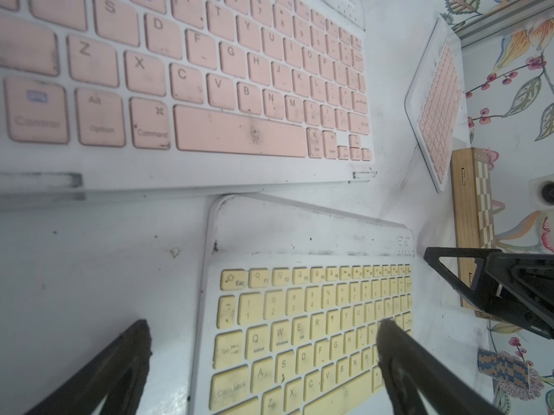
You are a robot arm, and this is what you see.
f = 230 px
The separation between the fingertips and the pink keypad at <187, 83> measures 103 mm.
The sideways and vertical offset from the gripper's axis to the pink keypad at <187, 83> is 33 mm to the left and 86 mm up.
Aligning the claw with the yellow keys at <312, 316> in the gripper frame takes 31 mm to the right and 43 mm down.
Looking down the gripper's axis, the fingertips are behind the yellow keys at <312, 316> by 42 mm.
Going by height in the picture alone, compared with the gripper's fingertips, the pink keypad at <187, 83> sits higher.
